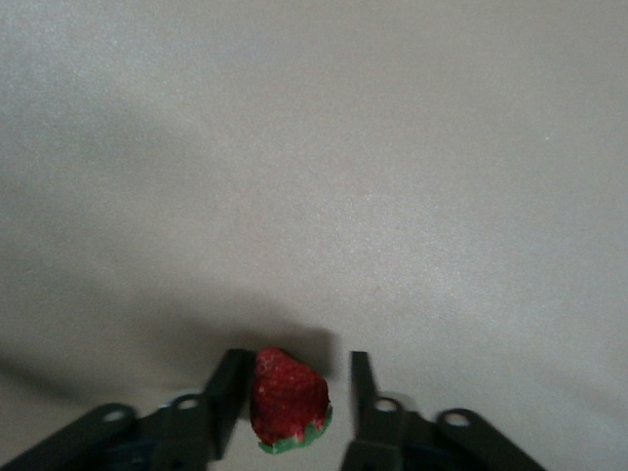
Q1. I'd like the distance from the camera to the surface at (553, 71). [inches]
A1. Around 7 in.

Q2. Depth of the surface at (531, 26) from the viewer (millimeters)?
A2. Around 173 mm.

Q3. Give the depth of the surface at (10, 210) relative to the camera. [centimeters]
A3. Around 13 cm.

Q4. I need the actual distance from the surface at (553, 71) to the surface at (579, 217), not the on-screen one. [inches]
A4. Around 3 in.

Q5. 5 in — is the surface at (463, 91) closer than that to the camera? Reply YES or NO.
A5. NO.

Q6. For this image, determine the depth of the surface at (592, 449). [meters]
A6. Around 0.20 m.

